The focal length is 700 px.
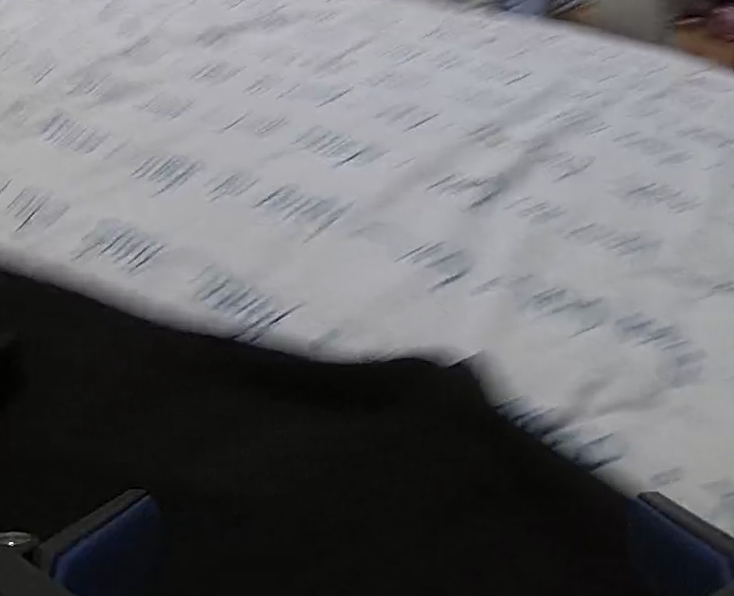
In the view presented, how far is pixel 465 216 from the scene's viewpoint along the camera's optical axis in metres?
0.327

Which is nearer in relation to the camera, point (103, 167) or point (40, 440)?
point (40, 440)

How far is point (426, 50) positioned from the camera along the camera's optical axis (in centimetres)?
55.0

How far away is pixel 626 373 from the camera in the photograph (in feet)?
0.803

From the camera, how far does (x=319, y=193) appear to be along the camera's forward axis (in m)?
0.334

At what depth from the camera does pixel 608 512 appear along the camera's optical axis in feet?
0.564

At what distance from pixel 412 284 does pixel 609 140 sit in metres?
0.218

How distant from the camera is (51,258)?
277mm

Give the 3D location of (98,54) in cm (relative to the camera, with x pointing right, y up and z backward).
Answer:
(-20.4, 18.6, -49.0)

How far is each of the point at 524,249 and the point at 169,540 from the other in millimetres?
205

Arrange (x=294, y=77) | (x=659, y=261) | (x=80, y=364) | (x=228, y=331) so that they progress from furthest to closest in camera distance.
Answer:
(x=294, y=77) > (x=659, y=261) > (x=228, y=331) > (x=80, y=364)

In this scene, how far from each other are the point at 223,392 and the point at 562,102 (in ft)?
1.182

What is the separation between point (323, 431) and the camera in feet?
0.635

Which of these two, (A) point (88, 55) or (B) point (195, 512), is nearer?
(B) point (195, 512)

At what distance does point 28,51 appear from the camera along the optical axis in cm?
49.8

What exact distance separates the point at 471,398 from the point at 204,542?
85mm

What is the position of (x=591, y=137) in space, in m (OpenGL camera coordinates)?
(0.140, 0.102, -0.424)

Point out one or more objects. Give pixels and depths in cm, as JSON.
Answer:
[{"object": "pants", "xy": [272, 445], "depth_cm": 18.9}]
